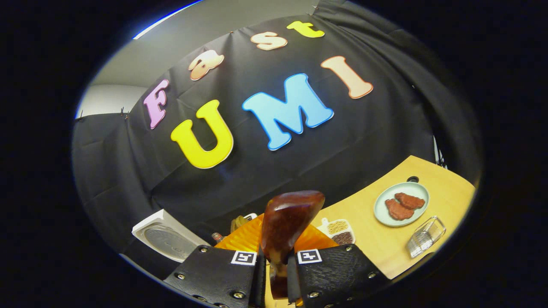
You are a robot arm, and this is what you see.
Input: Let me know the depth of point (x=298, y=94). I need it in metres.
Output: The depth is 0.555 metres.
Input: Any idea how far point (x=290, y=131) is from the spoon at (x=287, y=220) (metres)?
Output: The distance is about 0.553 metres.
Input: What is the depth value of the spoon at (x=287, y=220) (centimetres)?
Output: Looks like 5.8 centimetres.
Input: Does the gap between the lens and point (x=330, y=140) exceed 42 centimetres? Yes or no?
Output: Yes.
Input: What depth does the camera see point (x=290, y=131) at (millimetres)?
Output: Roughly 583 millimetres from the viewpoint.
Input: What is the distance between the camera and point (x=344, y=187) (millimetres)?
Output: I'd estimate 602 millimetres.
